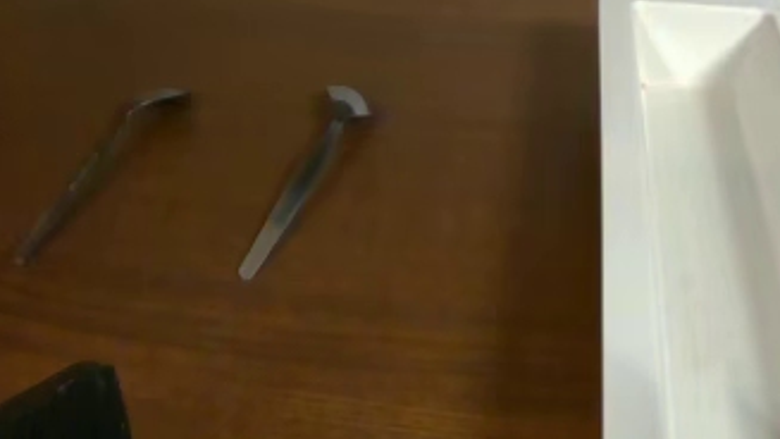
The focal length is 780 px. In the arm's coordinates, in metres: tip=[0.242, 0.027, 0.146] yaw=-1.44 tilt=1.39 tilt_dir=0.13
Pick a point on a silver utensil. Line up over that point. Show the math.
Silver utensil: at (165, 99)
Spot straight below the gripper: below the image
Offset right in the image ≈ -0.177 m
Offset up in the image ≈ 0.288 m
Image right, in the arm's axes = (cos(yaw), sin(yaw)) = (cos(-1.44), sin(-1.44)) = (0.130, -0.991)
Image up, in the arm's axes = (-sin(yaw), cos(yaw)) = (0.991, 0.130)
Move = offset right × image right + offset up × image up = -0.177 × (0.130, -0.991) + 0.288 × (0.991, 0.130) = (0.262, 0.213) m
Target = tip + move = (0.242, 0.027) + (0.262, 0.213) = (0.504, 0.240) m
Length of the move = √(0.262² + 0.213²) = 0.338 m
Lined up before the move (within 0.02 m)? 0.338 ≥ 0.02, so no
